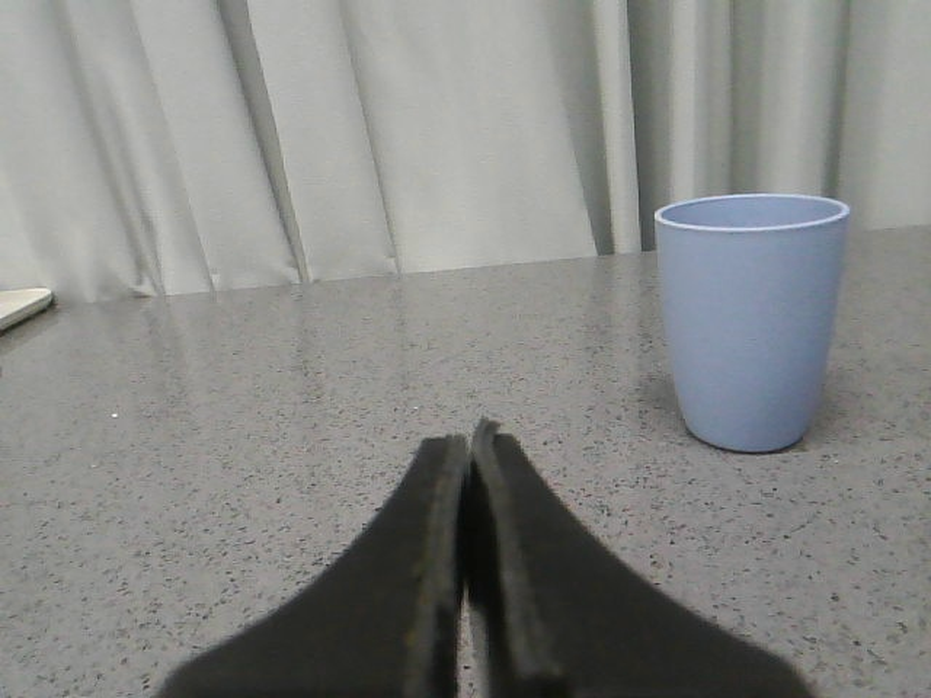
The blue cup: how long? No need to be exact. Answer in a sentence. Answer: The true length of the blue cup, not its pixel size, is 5 inches.
